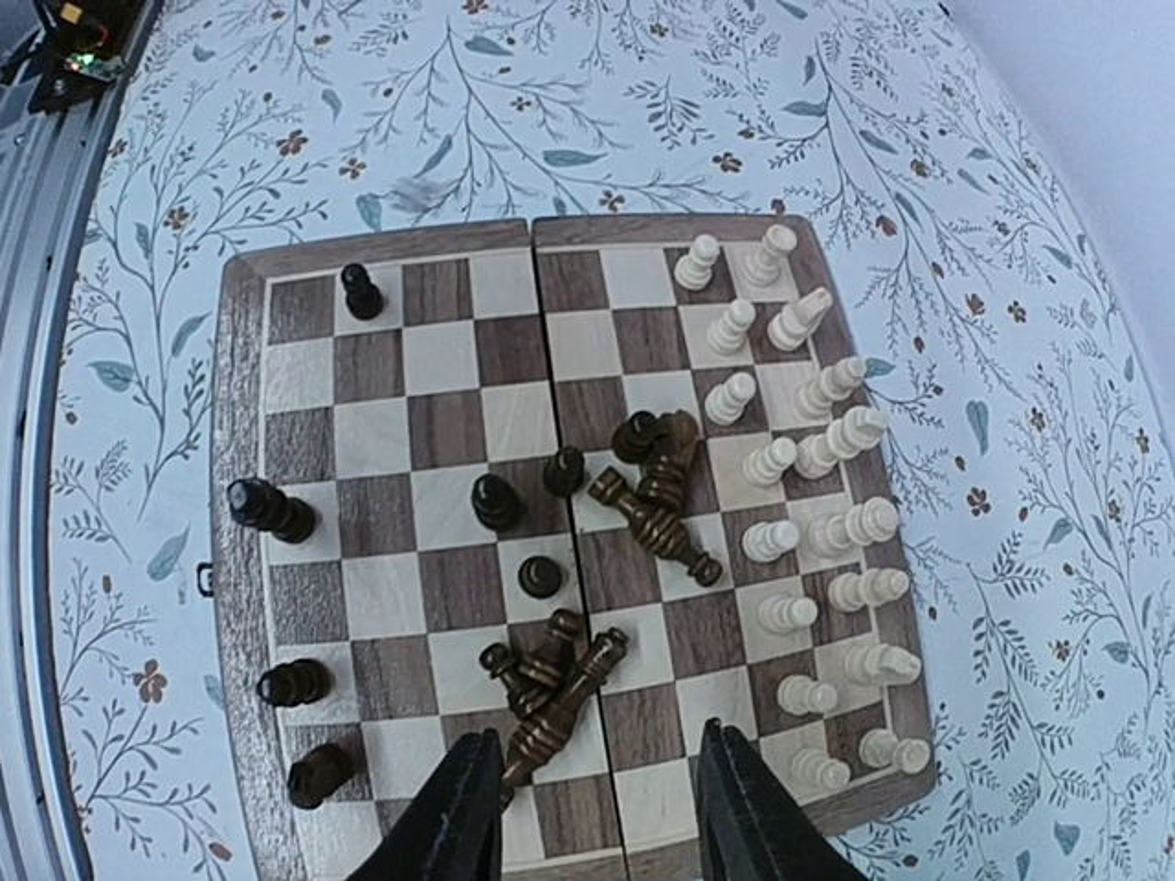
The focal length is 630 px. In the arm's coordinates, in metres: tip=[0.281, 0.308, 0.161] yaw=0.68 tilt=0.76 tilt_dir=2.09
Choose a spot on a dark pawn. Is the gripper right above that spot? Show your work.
Dark pawn: at (296, 683)
Spot straight below the gripper: (550, 692)
Gap right in the picture: about -0.084 m
Gap up in the picture: about 0.001 m
Picture right, in the arm's axes = (cos(yaw), sin(yaw)) = (cos(0.68), sin(0.68)) = (0.778, 0.629)
Picture up, in the arm's axes = (-sin(yaw), cos(yaw)) = (-0.629, 0.778)
Move = gap right * picture right + gap up * picture up = -0.084 * (0.778, 0.629) + 0.001 * (-0.629, 0.778) = (-0.066, -0.052) m
New position = tip + move = (0.281, 0.308) + (-0.066, -0.052) = (0.215, 0.256) m
Length of the move = sqrt((-0.066)^2 + (-0.052)^2) = 0.084 m
Lined up (within 0.02 m)? 0.084 >= 0.02, so no
